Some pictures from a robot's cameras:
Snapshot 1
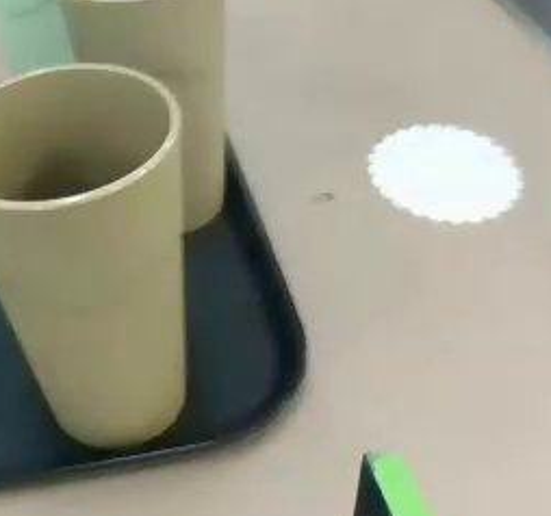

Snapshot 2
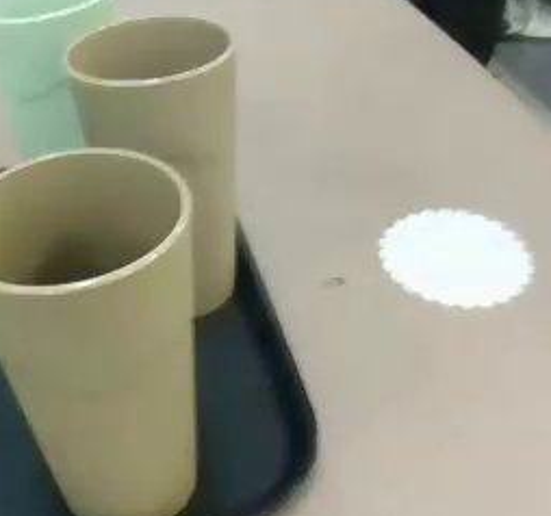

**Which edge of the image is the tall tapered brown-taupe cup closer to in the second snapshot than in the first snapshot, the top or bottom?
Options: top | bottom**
bottom

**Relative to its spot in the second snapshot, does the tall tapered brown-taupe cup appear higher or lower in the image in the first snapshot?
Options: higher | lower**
higher

